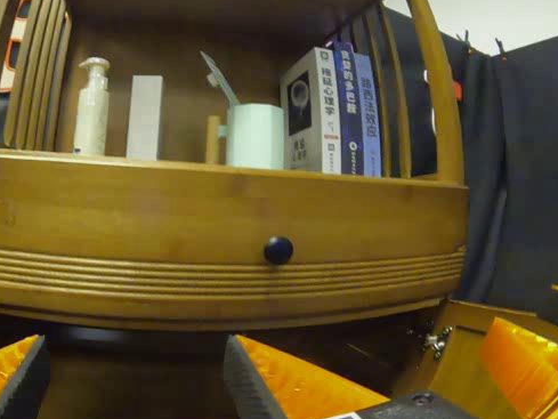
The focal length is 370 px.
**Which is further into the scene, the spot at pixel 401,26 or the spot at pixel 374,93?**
the spot at pixel 401,26

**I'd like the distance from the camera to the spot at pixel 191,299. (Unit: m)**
around 0.282 meters

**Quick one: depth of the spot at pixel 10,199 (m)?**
around 0.223 meters

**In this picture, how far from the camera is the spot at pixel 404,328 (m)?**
around 0.485 meters

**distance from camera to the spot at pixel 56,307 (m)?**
around 0.238 meters

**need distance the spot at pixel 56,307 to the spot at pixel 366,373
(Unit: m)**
around 0.483 meters

